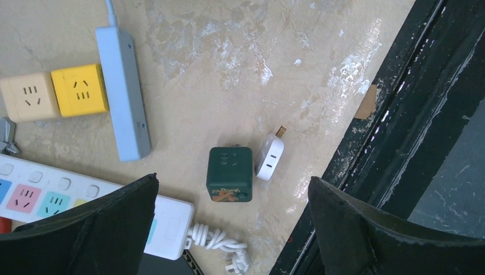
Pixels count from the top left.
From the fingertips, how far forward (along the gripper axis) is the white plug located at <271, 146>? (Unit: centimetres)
11.2
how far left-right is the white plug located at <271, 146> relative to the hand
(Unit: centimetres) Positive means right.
3.9
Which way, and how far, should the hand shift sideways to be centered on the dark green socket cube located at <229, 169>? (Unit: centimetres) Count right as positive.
-1.2
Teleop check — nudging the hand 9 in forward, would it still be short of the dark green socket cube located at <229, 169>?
Nope
